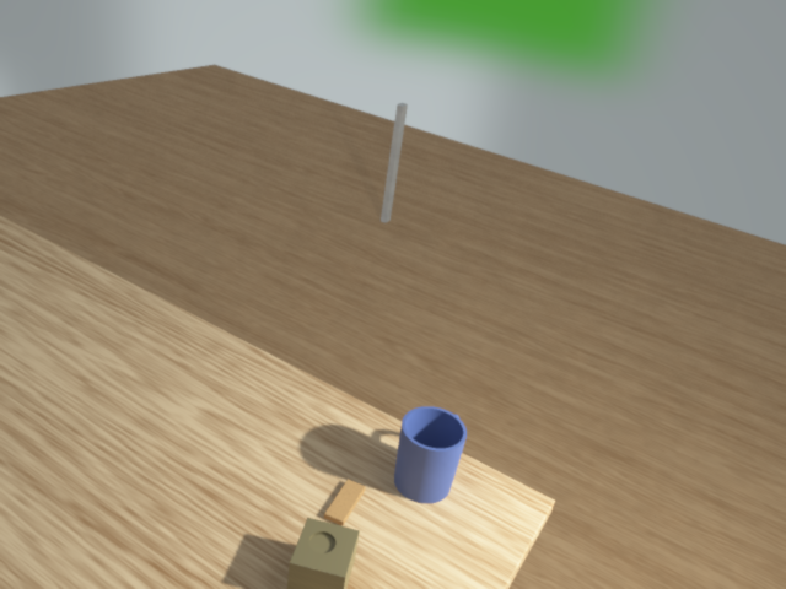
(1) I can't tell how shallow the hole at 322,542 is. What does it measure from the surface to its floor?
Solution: 0.005 m
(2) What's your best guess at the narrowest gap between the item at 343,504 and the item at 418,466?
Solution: 0.047 m
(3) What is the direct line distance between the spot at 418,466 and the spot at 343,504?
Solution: 0.117 m
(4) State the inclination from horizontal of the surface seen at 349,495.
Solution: 1°
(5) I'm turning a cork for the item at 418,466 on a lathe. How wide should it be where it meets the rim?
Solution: 0.084 m
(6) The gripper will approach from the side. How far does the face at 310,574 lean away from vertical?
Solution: 1°
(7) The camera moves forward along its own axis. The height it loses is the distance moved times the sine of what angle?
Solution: 30°
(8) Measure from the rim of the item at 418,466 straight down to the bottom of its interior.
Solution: 0.105 m
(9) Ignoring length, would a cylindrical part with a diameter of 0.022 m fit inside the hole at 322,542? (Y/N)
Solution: Y
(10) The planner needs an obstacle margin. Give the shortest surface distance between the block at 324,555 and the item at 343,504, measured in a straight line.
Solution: 0.048 m
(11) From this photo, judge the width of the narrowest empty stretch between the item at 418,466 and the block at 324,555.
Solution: 0.133 m
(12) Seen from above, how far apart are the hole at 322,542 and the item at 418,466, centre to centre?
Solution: 0.224 m
